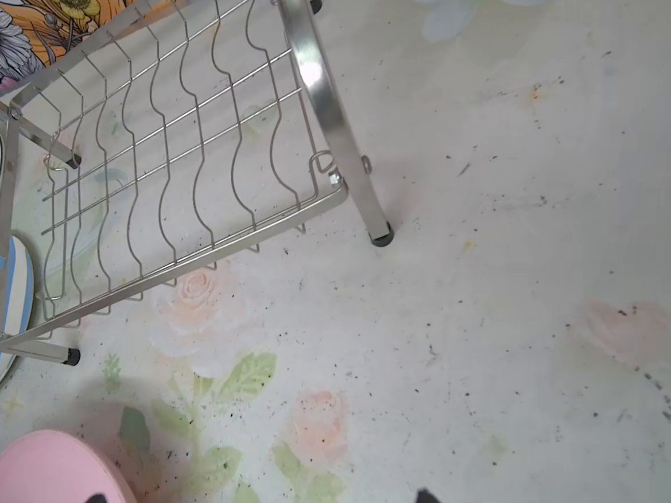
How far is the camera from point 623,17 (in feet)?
0.971

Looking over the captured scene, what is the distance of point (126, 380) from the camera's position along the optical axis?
30.2 cm

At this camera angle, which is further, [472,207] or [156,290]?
[156,290]

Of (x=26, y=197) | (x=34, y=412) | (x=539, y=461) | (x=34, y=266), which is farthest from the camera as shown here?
(x=26, y=197)

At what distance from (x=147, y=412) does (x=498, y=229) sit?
0.945 ft

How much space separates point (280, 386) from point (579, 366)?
6.88 inches

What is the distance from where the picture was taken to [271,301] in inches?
11.49

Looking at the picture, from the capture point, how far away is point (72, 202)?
0.398 metres

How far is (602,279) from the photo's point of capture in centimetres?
24.6

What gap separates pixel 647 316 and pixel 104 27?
0.442m

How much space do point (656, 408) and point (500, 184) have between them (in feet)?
0.452

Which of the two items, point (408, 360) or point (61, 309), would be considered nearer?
point (408, 360)

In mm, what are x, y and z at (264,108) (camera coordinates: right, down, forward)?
(-66, -118, 352)

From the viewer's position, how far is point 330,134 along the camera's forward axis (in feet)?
0.607

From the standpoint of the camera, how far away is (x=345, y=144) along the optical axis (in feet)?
0.628

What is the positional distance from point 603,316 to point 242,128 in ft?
0.958

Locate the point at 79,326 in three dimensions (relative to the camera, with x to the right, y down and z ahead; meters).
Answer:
(-0.251, 0.068, 0.333)

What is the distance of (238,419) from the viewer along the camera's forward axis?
0.876 ft

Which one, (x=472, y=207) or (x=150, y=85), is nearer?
(x=472, y=207)

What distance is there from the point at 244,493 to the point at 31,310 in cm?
30.7

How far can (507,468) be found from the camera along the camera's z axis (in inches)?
8.79

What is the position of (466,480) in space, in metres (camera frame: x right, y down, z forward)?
(0.072, 0.121, 0.225)

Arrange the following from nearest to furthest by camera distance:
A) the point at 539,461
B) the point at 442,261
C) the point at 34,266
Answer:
the point at 539,461 → the point at 442,261 → the point at 34,266
